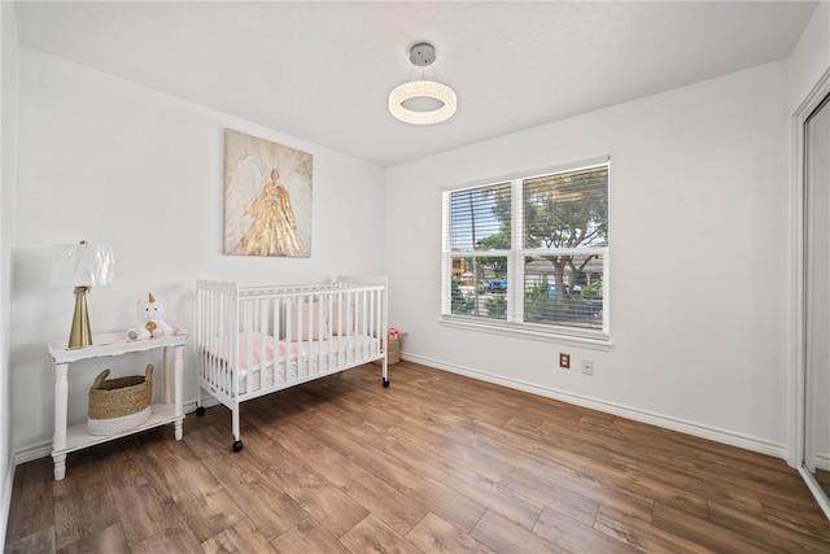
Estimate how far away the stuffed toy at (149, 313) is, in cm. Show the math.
Opposite edges: (127, 331), (177, 331)
Physical size ≈ 29.7 cm
Size in pixels = 177 - 127 = 50 px
Focal length ≈ 330 px
Depth = focal length · physical size / size in pixels = 330 · 29.7 / 50 = 196.0 cm
